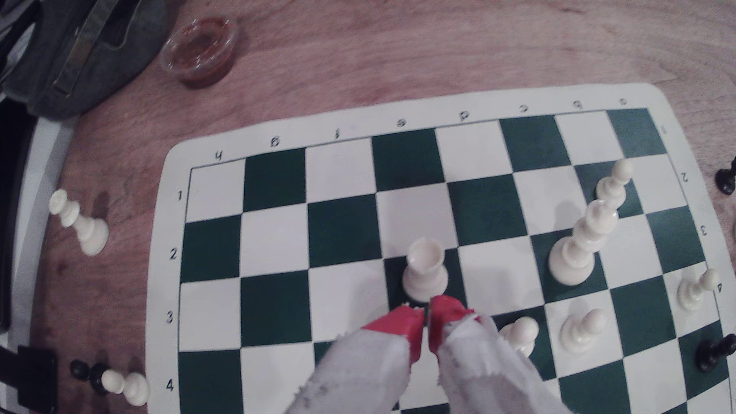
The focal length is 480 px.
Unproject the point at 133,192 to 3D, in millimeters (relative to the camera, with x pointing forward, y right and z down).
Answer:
(281, -156, -10)

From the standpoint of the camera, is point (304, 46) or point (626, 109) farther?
point (304, 46)

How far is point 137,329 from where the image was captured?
0.233 metres

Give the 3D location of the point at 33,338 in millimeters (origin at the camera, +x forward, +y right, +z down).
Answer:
(234, -238, 90)

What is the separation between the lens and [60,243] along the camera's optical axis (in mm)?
269

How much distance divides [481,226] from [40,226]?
1.045 feet

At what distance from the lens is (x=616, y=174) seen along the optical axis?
22.2 centimetres

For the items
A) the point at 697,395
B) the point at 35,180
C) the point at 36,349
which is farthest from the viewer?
the point at 35,180

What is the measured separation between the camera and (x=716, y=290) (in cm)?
20.2

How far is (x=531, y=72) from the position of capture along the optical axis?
0.292m

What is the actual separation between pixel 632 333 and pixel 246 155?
0.242 meters

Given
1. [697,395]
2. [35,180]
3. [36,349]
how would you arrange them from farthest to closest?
1. [35,180]
2. [36,349]
3. [697,395]

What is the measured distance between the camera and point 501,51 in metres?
0.305

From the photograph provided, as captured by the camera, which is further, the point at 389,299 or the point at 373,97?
the point at 373,97

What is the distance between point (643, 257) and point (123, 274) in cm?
30.1

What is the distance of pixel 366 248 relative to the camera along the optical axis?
24.3 centimetres

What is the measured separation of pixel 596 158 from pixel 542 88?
0.201ft

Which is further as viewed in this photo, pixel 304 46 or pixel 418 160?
pixel 304 46

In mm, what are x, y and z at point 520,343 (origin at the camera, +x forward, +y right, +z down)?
(185, 64, 57)

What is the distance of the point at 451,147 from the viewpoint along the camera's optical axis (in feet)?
0.878

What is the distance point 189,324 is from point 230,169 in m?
0.098

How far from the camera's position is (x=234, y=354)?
221 mm

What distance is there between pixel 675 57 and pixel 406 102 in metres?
0.236
